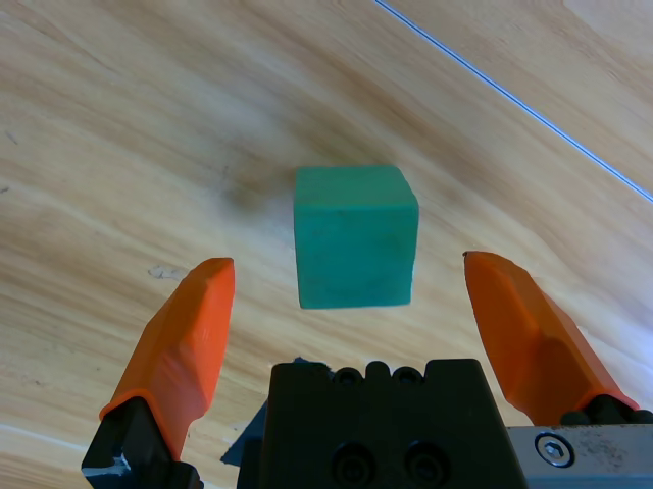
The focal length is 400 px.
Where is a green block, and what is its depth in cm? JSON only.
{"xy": [357, 214], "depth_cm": 12.7}
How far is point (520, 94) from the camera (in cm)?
14.9
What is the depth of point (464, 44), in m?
0.14
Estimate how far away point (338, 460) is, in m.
0.06
